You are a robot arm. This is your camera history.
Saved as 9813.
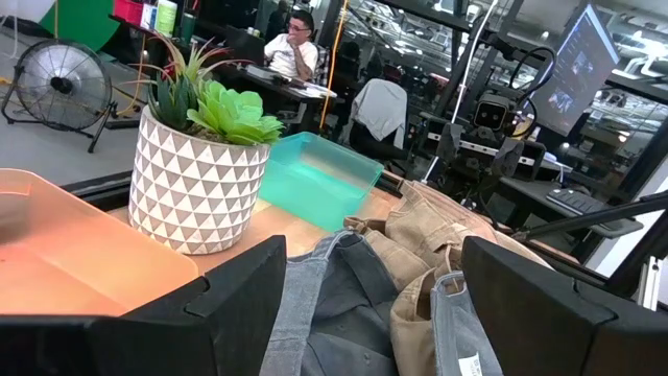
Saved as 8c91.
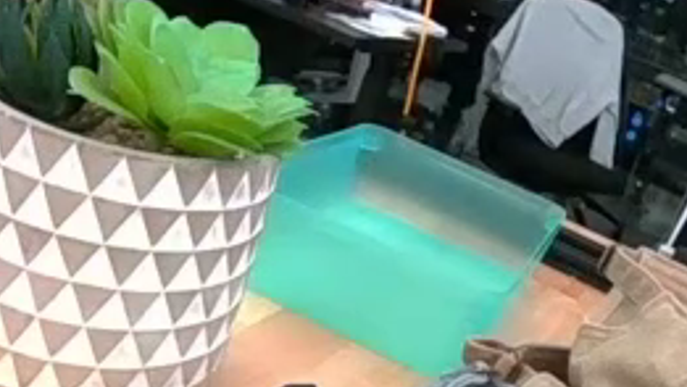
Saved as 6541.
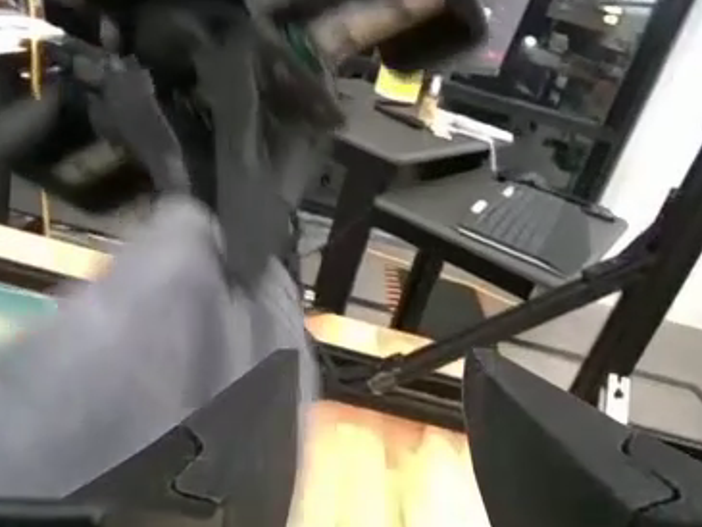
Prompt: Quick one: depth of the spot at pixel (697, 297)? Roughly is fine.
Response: 3.6 meters.

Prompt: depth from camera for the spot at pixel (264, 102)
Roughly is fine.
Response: 0.2 meters.

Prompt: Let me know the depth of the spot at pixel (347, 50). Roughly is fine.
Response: 0.2 meters.

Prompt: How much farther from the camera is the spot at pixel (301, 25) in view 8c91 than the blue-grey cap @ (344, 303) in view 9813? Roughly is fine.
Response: 1.9 meters.

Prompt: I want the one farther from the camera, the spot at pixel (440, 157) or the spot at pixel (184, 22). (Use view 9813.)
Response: The spot at pixel (184, 22).

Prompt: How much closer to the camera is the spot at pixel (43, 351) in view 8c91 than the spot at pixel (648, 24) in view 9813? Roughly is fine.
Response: 2.7 meters.

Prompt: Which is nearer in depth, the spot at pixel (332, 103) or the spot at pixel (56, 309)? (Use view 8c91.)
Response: The spot at pixel (56, 309).

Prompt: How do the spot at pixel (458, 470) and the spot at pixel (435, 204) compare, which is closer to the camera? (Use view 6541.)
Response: The spot at pixel (458, 470).

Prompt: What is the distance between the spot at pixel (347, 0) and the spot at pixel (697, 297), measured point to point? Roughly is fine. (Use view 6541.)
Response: 3.9 meters.

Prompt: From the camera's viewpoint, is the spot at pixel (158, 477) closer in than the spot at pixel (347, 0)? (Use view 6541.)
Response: Yes.

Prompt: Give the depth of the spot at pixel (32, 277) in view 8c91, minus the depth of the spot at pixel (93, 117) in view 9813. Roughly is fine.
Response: -1.9 meters.

